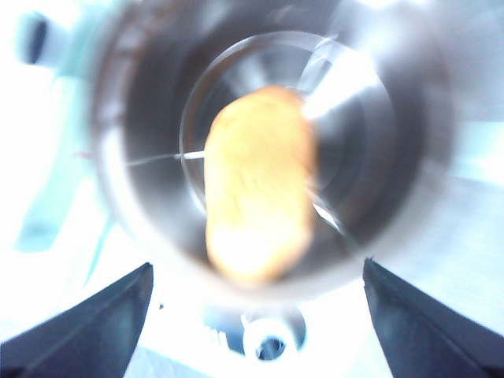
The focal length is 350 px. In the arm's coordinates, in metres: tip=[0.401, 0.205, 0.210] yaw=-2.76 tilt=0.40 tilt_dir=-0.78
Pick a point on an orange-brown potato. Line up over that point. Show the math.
Orange-brown potato: pixel (261, 145)
Where the gripper would land: (277, 247)
Gap right in the picture ≈ -0.007 m
Gap up in the picture ≈ 0.049 m
Picture right, in the arm's axes = (cos(yaw), sin(yaw)) = (cos(-2.76), sin(-2.76)) = (-0.928, -0.372)
Picture up, in the arm's axes = (-sin(yaw), cos(yaw)) = (0.372, -0.928)
Move = gap right × picture right + gap up × picture up = -0.007 × (-0.928, -0.372) + 0.049 × (0.372, -0.928) = (0.025, -0.043) m
New position = tip + move = (0.401, 0.205) + (0.025, -0.043) = (0.426, 0.162) m
Distance to move = √(0.025² + (-0.043)²) = 0.050 m
Lined up before moving (within 0.02 m)? 0.050 ≥ 0.02, so no
